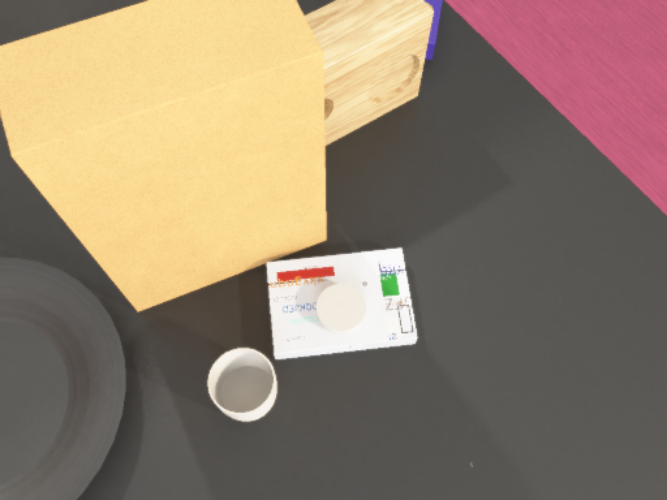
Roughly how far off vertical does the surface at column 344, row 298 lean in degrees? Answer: 90
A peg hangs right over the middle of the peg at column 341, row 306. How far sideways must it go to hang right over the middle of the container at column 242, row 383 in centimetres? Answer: 9
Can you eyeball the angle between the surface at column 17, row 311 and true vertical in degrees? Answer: 70
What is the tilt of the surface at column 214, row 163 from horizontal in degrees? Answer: 90
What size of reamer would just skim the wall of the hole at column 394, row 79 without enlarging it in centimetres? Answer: 5
